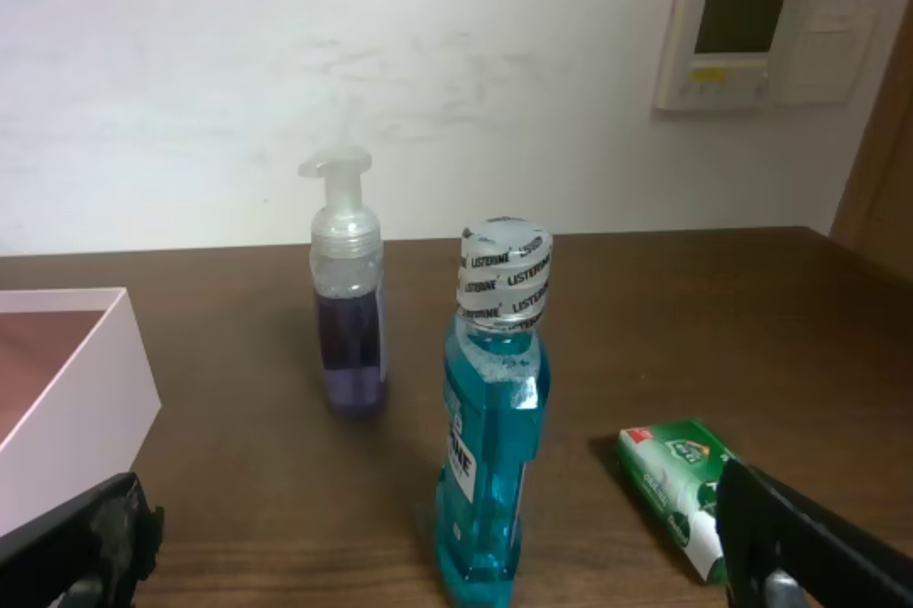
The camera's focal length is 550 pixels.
**Does nudging the green packet at 675,455 toward the right edge of the picture mean closing in on the blue mouthwash bottle at 494,353 sideways?**
no

**If x runs from the photo's left edge rightward, is the blue mouthwash bottle at 494,353's x minus the green packet at 675,455's x negative?**
yes

**Measuring in pixels up from the bottom edge of the photo, is the green packet at 675,455 at a lesser height than the blue mouthwash bottle at 494,353?**
yes

**Sorting objects by depth in ascending order, with depth measured from the camera, which comes last, the blue mouthwash bottle at 494,353 or the green packet at 675,455?**
the green packet

